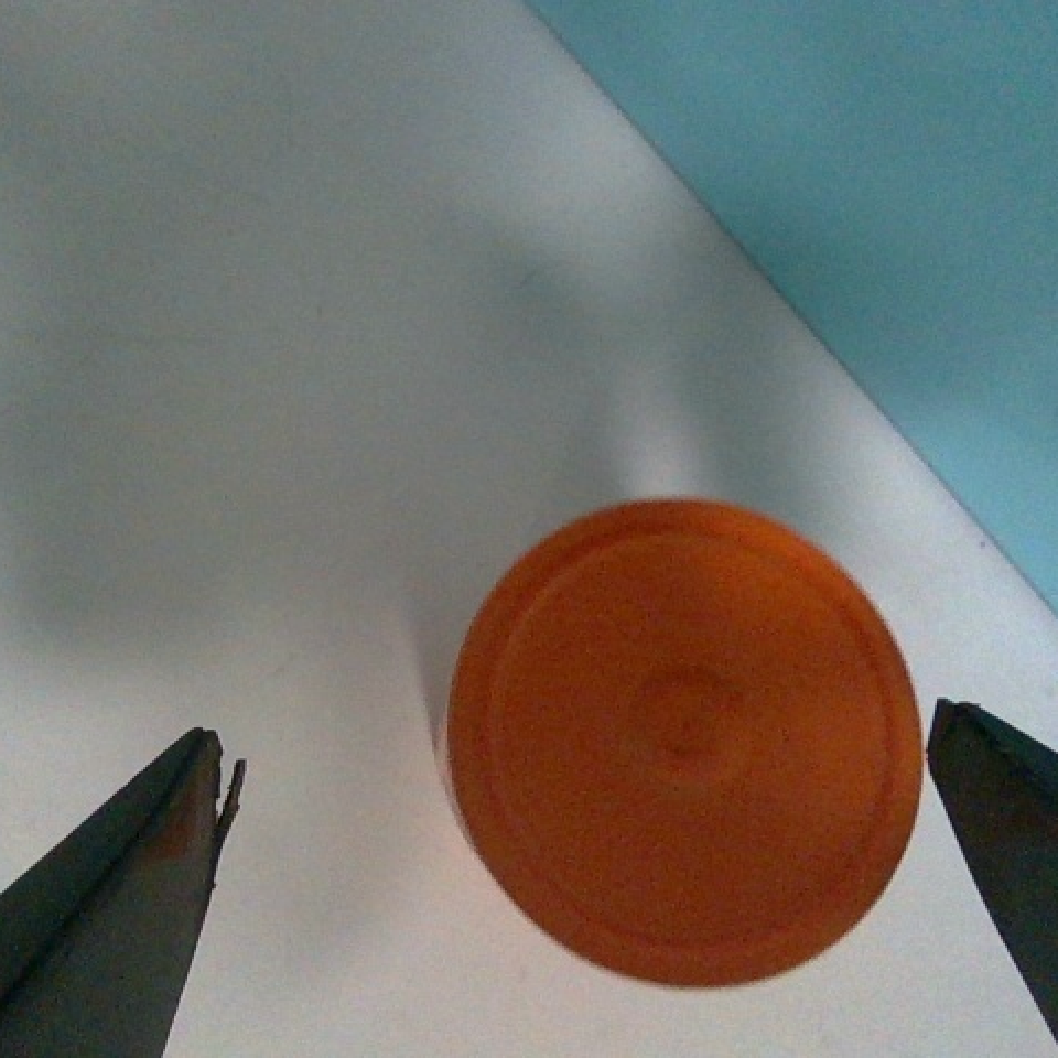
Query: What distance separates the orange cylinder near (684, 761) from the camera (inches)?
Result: 3.3 inches
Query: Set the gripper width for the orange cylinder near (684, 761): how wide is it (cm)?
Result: 4.6 centimetres
